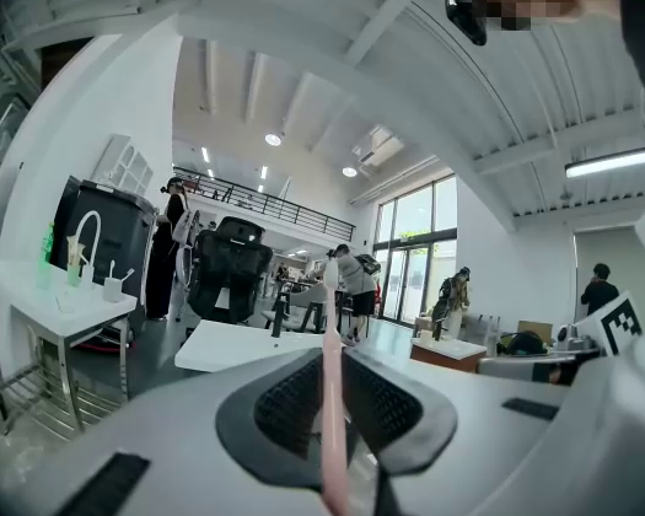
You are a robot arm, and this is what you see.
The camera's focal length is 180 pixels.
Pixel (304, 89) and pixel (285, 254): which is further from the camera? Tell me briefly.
That's pixel (285, 254).
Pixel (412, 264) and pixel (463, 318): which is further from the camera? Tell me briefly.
That's pixel (412, 264).
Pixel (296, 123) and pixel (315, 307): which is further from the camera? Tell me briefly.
That's pixel (296, 123).
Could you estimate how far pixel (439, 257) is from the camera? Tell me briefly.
4.22 metres, roughly.
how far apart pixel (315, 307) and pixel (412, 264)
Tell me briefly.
Looks like 4.53 metres.
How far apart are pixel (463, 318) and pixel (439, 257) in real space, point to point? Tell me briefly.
They're about 1.91 metres apart.
